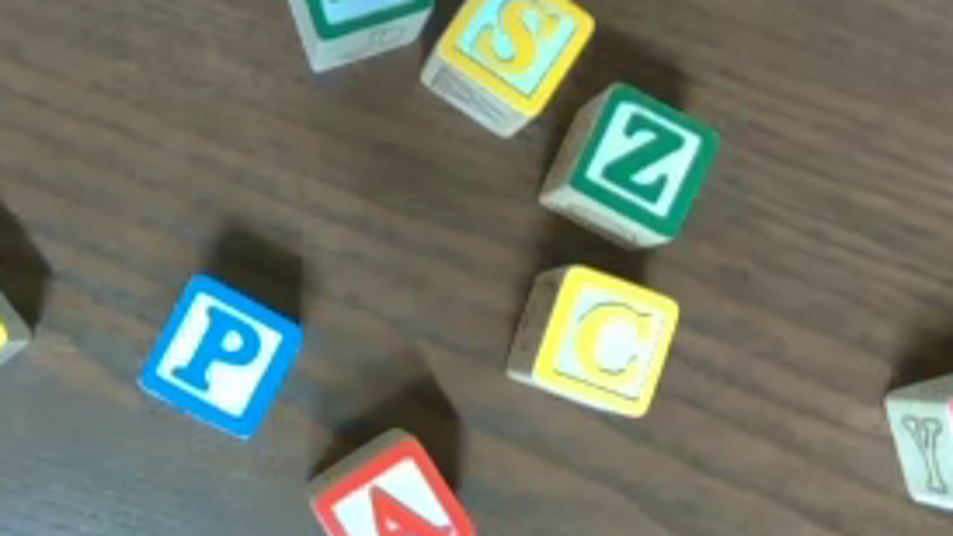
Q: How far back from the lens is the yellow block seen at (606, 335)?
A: 27.3 centimeters
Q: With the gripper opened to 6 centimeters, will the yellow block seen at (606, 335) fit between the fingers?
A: yes
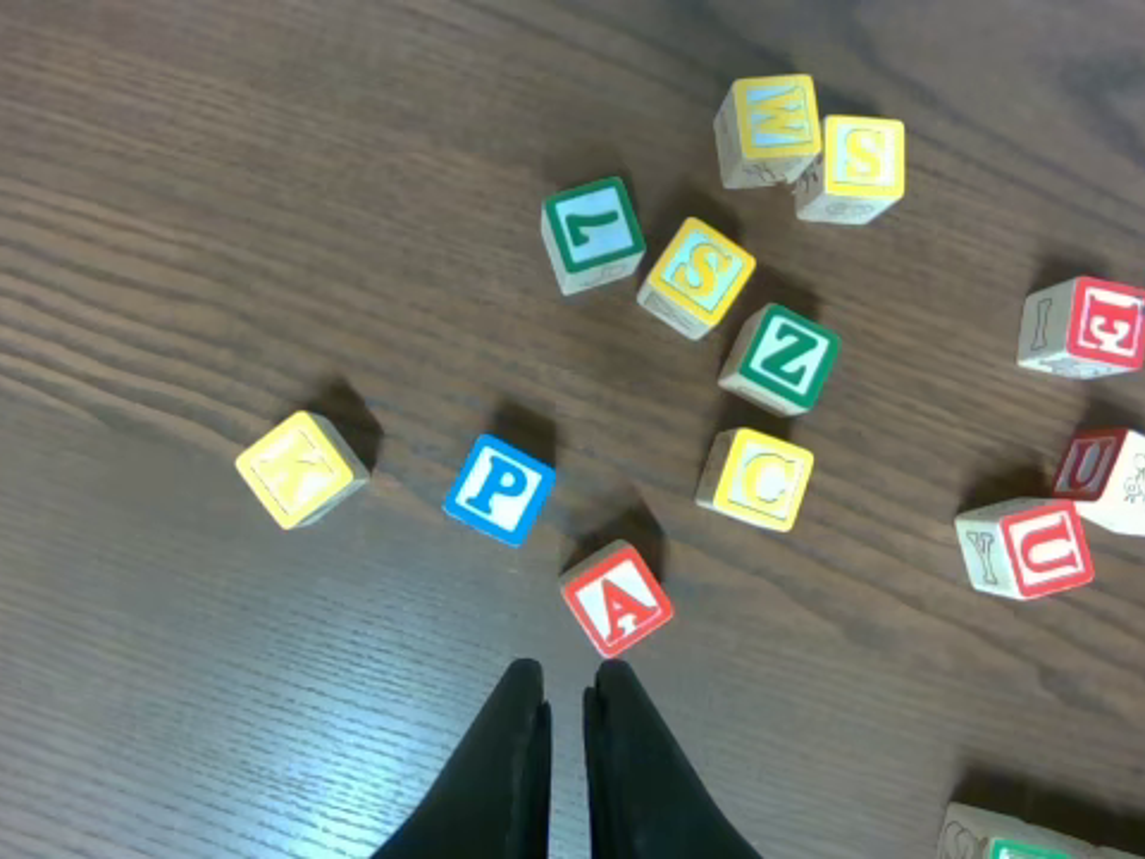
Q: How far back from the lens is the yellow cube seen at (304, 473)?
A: 26.5 centimeters
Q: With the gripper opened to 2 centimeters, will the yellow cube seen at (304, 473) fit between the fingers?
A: no
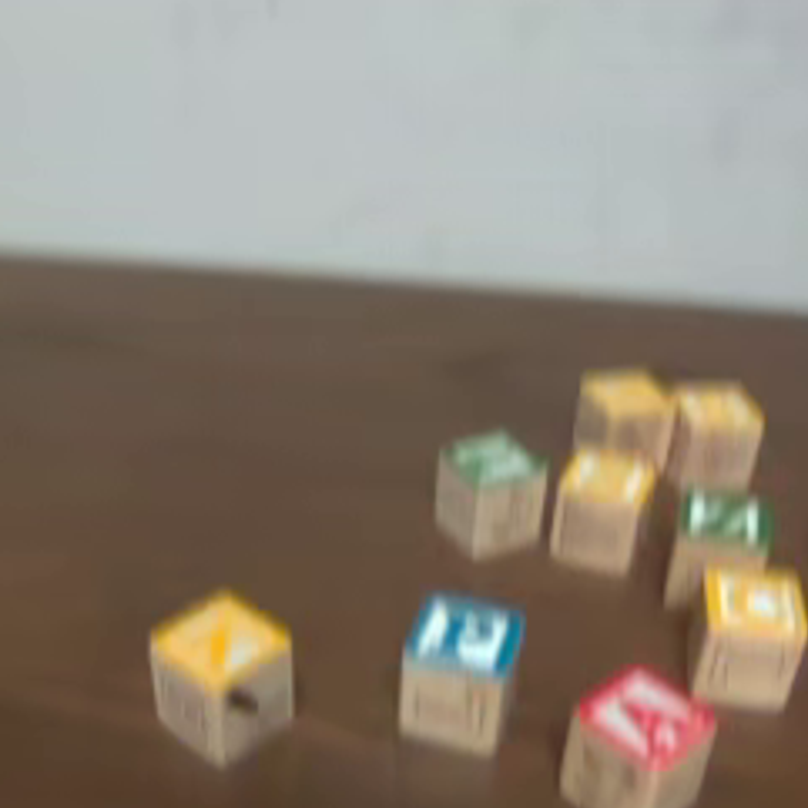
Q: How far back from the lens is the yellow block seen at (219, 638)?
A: 31.2 centimeters
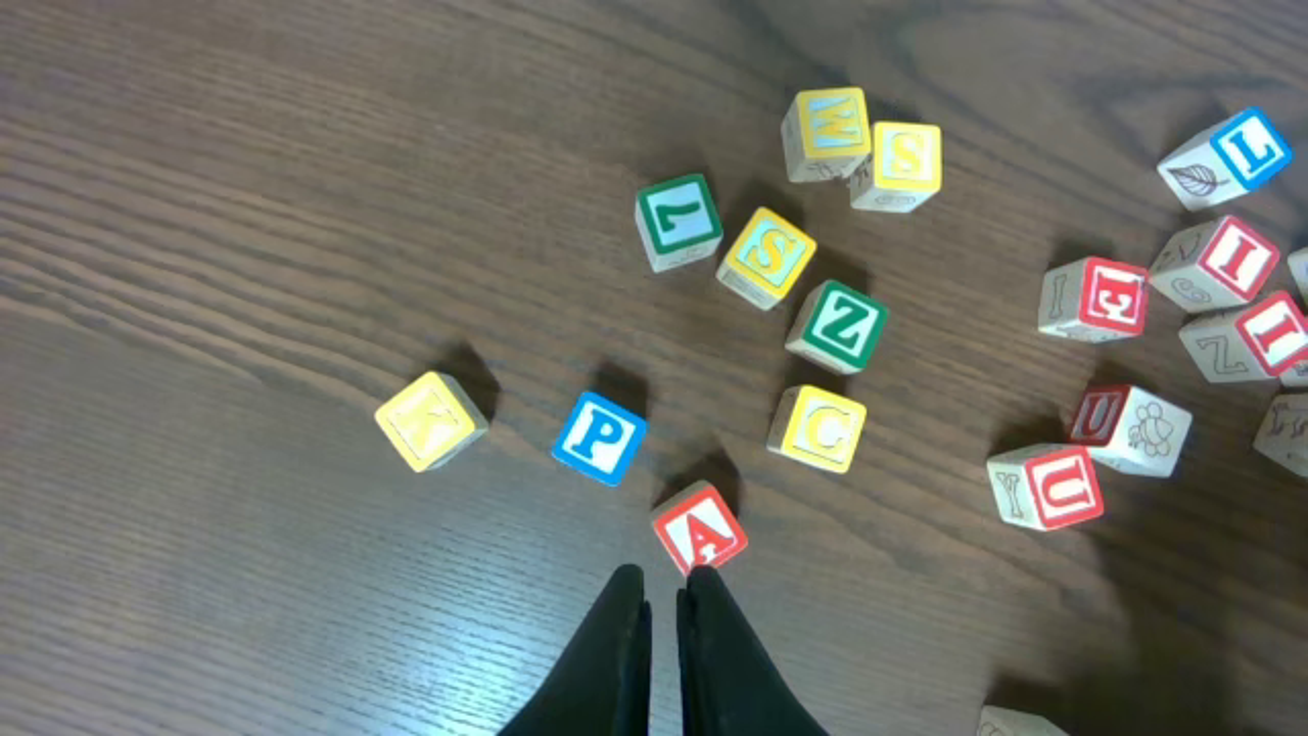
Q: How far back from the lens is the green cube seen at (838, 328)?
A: 28.0 centimeters
